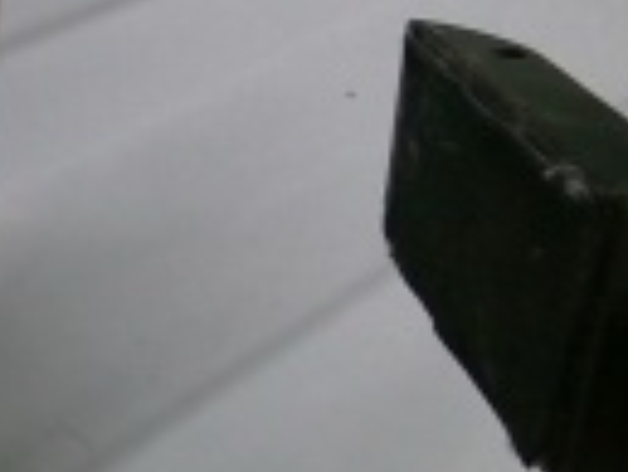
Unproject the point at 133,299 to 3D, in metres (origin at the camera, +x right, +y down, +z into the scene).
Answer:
(-0.023, 0.008, 0.136)

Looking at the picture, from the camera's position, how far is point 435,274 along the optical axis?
104 millimetres

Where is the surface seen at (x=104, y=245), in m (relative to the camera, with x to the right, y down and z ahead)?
(-0.027, 0.001, 0.138)

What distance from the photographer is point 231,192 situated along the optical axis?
0.495 ft

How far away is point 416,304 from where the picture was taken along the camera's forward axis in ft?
0.51

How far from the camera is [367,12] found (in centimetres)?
18.0

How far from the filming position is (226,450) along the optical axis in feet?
0.44

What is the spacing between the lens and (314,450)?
13.9 cm

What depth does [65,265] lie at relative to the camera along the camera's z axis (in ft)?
0.44

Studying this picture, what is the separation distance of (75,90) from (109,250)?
0.03m

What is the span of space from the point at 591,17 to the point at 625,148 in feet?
0.41

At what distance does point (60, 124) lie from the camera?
0.468ft

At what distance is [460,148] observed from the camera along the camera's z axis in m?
0.10

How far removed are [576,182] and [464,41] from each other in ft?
0.08

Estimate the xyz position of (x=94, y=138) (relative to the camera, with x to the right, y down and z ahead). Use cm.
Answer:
(-3.0, -1.3, 14.4)
